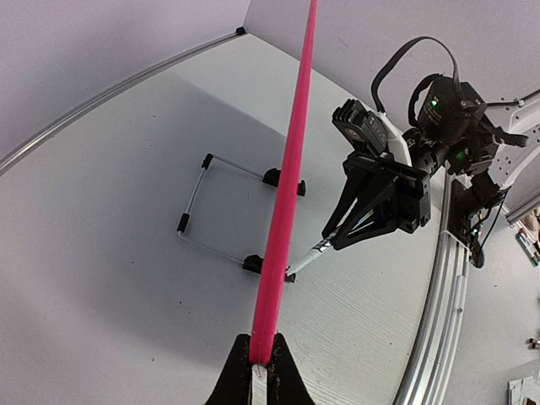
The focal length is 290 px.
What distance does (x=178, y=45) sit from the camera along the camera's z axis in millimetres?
619

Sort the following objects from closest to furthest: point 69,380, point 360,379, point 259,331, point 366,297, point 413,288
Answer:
1. point 259,331
2. point 69,380
3. point 360,379
4. point 366,297
5. point 413,288

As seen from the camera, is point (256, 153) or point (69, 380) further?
point (256, 153)

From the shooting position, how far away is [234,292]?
1.209 feet

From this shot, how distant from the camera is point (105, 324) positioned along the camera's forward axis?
292mm

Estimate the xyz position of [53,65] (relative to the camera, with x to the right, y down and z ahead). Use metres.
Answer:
(-0.350, -0.220, 0.357)

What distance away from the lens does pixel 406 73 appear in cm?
65.6

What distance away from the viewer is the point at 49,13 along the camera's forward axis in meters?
0.29

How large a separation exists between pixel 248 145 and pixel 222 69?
0.811 ft

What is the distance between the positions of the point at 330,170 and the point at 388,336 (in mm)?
322

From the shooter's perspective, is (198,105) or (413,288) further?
(198,105)

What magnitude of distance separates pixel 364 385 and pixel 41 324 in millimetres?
444

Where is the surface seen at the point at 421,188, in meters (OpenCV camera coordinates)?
(0.154, -0.008, 0.251)

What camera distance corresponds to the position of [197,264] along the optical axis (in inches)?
14.71

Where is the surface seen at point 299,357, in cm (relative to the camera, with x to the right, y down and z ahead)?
(4.8, 21.3, 34.1)

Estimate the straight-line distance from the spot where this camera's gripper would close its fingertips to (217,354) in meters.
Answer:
0.27

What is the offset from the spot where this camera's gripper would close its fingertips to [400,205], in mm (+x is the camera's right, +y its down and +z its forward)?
(142, -43, 180)

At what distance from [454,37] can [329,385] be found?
77.7 centimetres

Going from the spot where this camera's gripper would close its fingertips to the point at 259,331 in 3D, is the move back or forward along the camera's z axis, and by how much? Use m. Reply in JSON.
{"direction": "back", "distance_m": 0.027}

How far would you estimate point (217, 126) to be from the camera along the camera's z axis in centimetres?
52.2

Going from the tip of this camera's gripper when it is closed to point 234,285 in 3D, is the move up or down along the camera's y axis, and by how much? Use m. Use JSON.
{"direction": "down", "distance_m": 0.067}

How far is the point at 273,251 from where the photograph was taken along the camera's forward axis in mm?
72

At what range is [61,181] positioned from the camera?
368 millimetres

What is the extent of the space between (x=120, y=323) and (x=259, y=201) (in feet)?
0.91

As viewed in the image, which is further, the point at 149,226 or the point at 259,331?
the point at 149,226

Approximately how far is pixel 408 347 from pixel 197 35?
2.715 ft

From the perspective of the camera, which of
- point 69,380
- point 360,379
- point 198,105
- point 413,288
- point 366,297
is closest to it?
point 69,380
